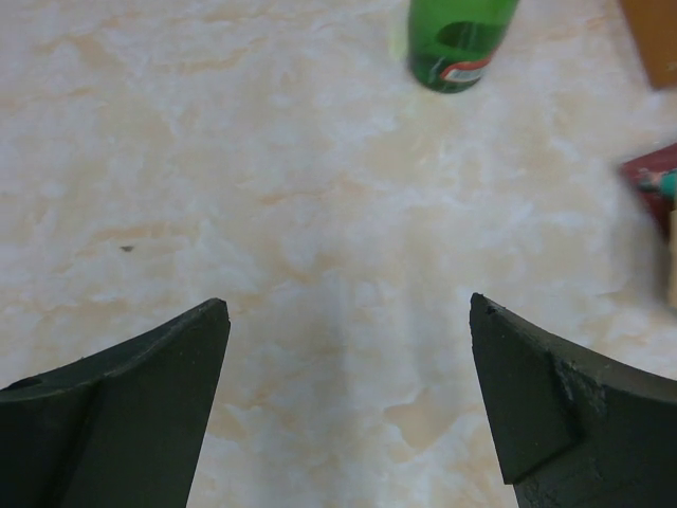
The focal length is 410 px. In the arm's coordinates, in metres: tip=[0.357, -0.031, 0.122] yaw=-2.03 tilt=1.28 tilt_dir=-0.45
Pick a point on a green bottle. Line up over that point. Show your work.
Green bottle: pixel (455, 34)
Going straight down, the gripper lands at: (353, 357)
Error right in the picture ≈ 0.067 m
Error up in the picture ≈ 0.188 m
Picture right, in the arm's axes = (cos(yaw), sin(yaw)) = (cos(-2.03), sin(-2.03)) = (-0.443, -0.896)
Picture up, in the arm's axes = (-sin(yaw), cos(yaw)) = (0.896, -0.443)
Move = error right × picture right + error up × picture up = 0.067 × (-0.443, -0.896) + 0.188 × (0.896, -0.443) = (0.139, -0.143) m
Goal = tip + move = (0.357, -0.031) + (0.139, -0.143) = (0.496, -0.174) m
Distance to move = √(0.139² + (-0.143)²) = 0.199 m
Lined up to begin with (within 0.02 m)? 0.199 ≥ 0.02, so no
